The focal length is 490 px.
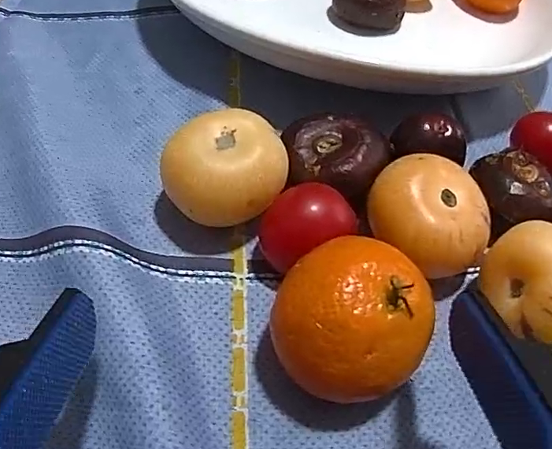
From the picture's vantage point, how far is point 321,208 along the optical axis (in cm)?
15.0

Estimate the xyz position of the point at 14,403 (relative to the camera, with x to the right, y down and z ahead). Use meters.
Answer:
(-0.047, 0.034, 0.074)

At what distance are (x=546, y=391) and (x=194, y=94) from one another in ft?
0.614

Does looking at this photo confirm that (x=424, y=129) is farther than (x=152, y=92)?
No

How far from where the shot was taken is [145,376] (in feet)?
0.433

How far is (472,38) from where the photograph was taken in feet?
0.816

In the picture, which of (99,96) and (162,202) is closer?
(162,202)

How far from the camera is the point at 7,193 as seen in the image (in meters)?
0.173

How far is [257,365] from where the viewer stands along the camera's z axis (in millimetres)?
144

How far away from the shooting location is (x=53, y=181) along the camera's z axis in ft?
0.560

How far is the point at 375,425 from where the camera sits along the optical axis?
134 millimetres

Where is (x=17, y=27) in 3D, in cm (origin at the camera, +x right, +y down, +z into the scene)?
(-15.2, -11.1, 23.6)

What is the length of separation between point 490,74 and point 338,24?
9.4 cm

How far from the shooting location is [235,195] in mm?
153

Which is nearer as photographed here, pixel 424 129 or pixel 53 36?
pixel 424 129

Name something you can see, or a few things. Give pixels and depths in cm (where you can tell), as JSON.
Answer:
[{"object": "white oval plate", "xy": [436, 57]}, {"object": "large mandarin", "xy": [351, 318], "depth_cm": 11.5}]

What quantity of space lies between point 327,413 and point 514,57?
20.8 cm

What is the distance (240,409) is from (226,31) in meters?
0.150
